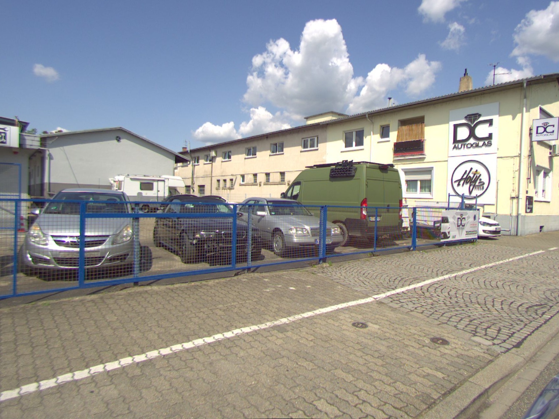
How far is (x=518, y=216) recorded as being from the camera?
16.6 metres

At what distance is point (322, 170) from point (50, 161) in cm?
2645

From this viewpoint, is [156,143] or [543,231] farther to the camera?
[156,143]

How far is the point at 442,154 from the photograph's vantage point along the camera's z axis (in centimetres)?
1961

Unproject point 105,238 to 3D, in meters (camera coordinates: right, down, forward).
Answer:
(-2.75, 0.44, 5.55)

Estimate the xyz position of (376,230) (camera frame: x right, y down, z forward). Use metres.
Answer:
(2.49, 0.53, 8.91)

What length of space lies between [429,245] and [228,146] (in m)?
29.5

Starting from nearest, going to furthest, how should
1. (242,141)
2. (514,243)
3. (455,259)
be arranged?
1. (455,259)
2. (514,243)
3. (242,141)

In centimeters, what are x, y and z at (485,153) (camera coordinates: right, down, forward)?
(1073, -279, 1781)

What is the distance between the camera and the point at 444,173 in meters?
19.5

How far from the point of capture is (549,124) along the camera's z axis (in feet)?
52.0

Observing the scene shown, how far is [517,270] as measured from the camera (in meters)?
7.68

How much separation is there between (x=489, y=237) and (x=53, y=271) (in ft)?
52.9

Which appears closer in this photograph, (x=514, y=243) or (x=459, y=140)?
(x=514, y=243)

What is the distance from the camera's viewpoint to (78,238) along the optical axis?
461 cm

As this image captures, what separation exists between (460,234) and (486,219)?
367cm

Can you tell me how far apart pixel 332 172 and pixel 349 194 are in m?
0.94

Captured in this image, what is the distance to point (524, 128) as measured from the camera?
16497 mm

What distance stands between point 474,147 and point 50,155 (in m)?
30.8

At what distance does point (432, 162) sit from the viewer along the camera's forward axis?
65.9 feet

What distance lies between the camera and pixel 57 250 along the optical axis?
208 inches

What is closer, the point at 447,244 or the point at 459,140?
the point at 447,244

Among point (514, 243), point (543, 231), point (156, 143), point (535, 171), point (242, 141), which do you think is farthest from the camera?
point (242, 141)
